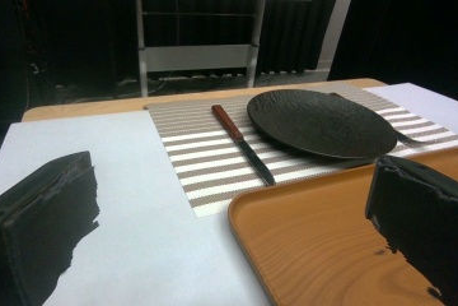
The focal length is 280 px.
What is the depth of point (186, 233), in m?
0.245
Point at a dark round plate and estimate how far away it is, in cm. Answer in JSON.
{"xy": [318, 123], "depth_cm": 42.1}
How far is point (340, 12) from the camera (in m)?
2.539
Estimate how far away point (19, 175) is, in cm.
29.7
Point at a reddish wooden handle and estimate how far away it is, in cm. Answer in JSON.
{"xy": [220, 115], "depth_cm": 42.0}
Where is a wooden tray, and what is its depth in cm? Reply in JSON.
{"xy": [322, 258], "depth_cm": 22.8}
